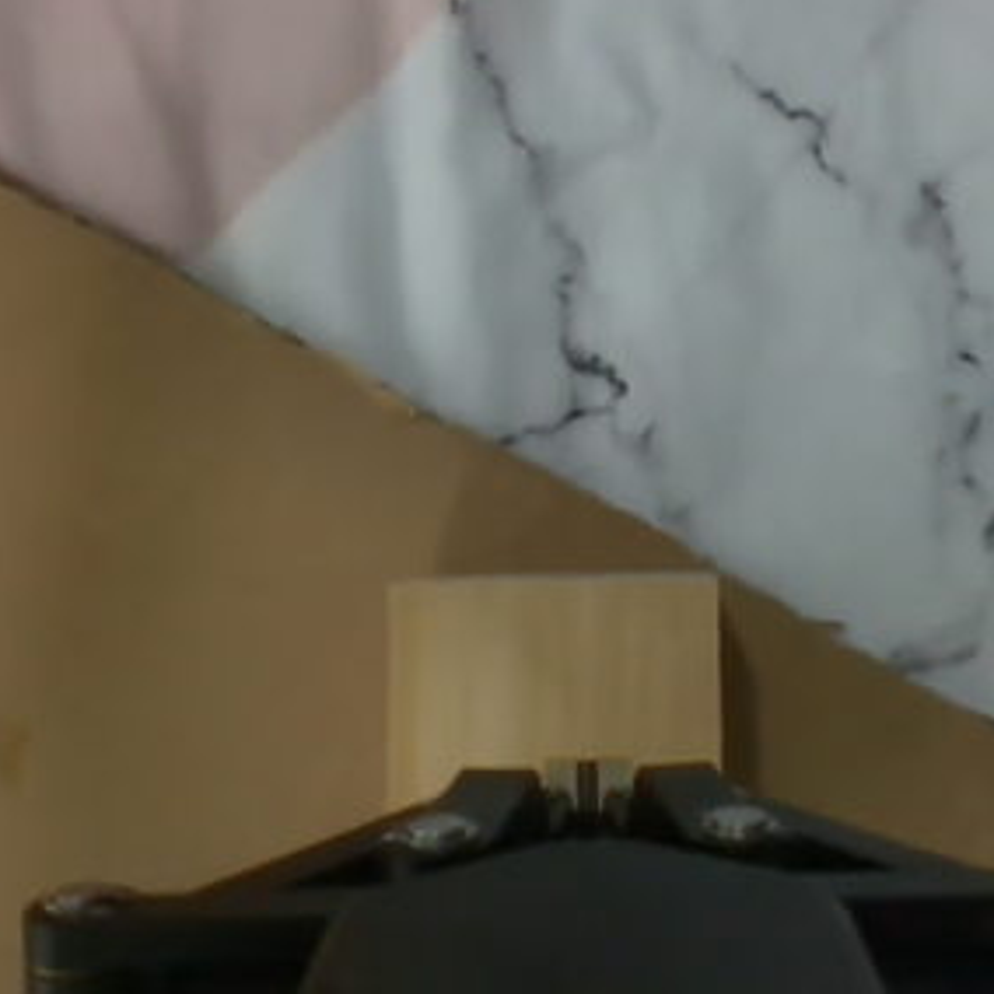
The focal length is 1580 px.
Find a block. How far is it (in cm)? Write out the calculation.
Pixel: (554, 663)
Opposite edges: (390, 693), (719, 684)
Size in pixels = √((719 − 390)² + (693 − 684)²) = 329 px
Real size ≈ 5.9 cm
Depth = focal length × real size / size in pixels = 1580 × 5.9 / 329 = 28.3 cm
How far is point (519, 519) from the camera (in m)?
0.342
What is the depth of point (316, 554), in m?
0.341
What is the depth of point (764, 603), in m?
0.342
